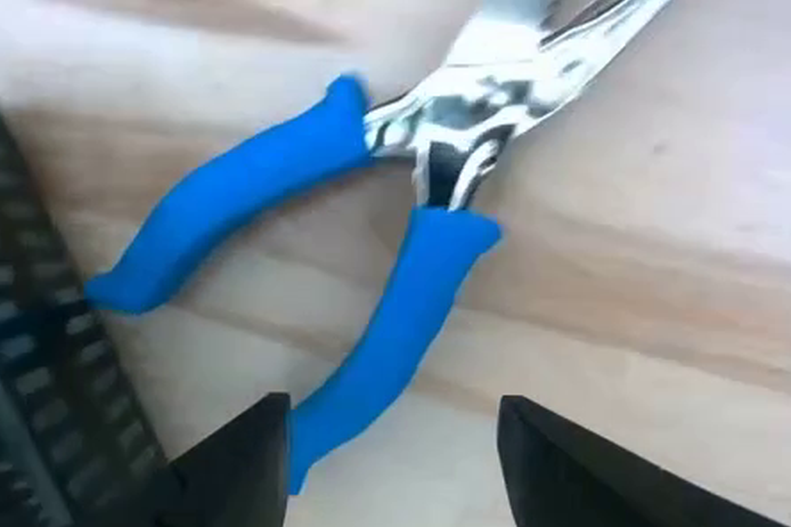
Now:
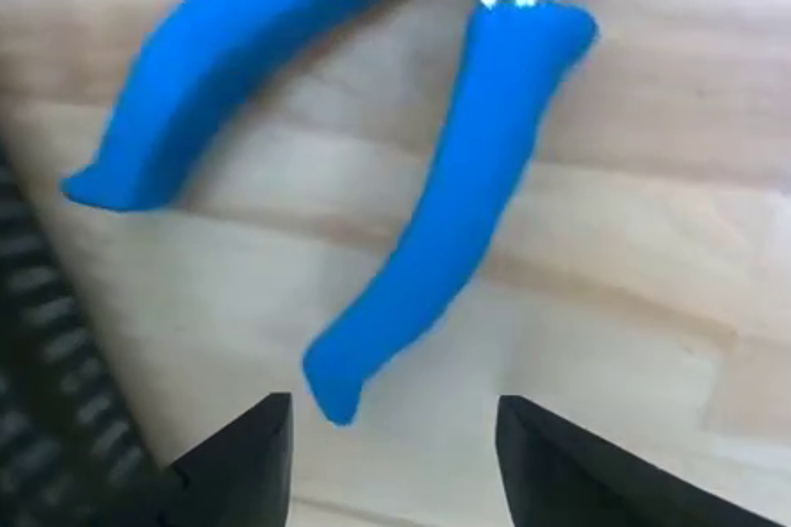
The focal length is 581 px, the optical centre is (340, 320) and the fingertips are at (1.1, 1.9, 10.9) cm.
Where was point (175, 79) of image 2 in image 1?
[190, 219]
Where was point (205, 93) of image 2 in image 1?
[210, 230]
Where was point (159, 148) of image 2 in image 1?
[169, 267]
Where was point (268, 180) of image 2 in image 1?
[247, 293]
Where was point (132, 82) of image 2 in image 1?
[155, 216]
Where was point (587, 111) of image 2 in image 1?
[499, 277]
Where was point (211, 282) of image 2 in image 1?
[200, 367]
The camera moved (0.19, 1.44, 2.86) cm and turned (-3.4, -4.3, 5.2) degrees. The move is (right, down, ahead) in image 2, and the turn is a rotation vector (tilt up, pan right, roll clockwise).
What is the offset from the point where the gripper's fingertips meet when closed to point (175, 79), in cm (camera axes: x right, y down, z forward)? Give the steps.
In image 1: (190, 219)
Lens distortion: small
With the camera's turn undone = (190, 219) rotated by (3.4, 4.3, -5.2) degrees = (224, 197)
Shift in y = 197 - 79 = 118 px
Pixels from centre = 197 - 320 = -123 px
Depth = (focal length · move down - pixels from centre · move ahead) / shift = (581 · 1.44 - (-123) · 2.86) / 118 = (836.64 - (-351.78)) / 118 = 1188.42 / 118 = 10.1 cm
Right of the camera = (x - centre x) · depth / focal length = (175 - 340) · 10.1 / 581 = -2.9 cm
Down from the camera = (y - centre y) · depth / focal length = (79 - 320) · 10.1 / 581 = -4.2 cm
Offset = (right, down, depth) - fingertips = (-2.9, -4.2, 10.1) - (1.1, 1.9, 10.9) = (-4.0, -6.1, -0.8) cm
If I closed now, would that point be between the fingertips? no
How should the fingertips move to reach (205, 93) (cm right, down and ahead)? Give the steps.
In image 1: (210, 230)
Lens distortion: small
With the camera's turn undone = (210, 230) rotated by (3.4, 4.3, -5.2) degrees = (245, 206)
Shift in y = 206 - 93 = 113 px
Pixels from centre = 206 - 320 = -114 px
Depth = (focal length · move down - pixels from centre · move ahead) / shift = (581 · 1.44 - (-114) · 2.86) / 113 = (836.64 - (-326.04)) / 113 = 1162.68 / 113 = 10.3 cm
Right of the camera = (x - centre x) · depth / focal length = (205 - 340) · 10.3 / 581 = -2.4 cm
Down from the camera = (y - centre y) · depth / focal length = (93 - 320) · 10.3 / 581 = -4.0 cm
Offset = (right, down, depth) - fingertips = (-2.4, -4.0, 10.3) - (1.1, 1.9, 10.9) = (-3.5, -5.9, -0.6) cm
If I closed now, would that point be between the fingertips? no
